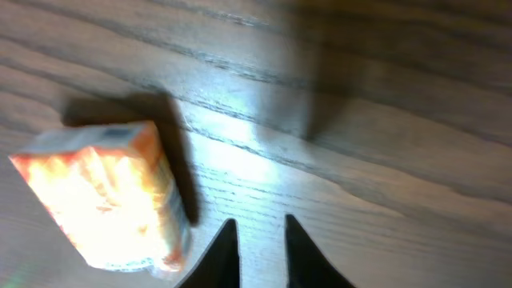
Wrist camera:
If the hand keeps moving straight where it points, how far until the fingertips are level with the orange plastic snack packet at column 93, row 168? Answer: The orange plastic snack packet is 1.1 cm ahead.
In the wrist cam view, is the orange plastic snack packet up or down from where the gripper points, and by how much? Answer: 2.3 cm up relative to the gripper axis.
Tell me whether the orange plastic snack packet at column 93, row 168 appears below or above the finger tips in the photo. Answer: The orange plastic snack packet at column 93, row 168 appears above the finger tips in the photo.
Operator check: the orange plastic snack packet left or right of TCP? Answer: Left, as far as I can tell.
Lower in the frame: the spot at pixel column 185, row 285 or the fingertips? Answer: In the frame, the spot at pixel column 185, row 285 appears lower than the fingertips.
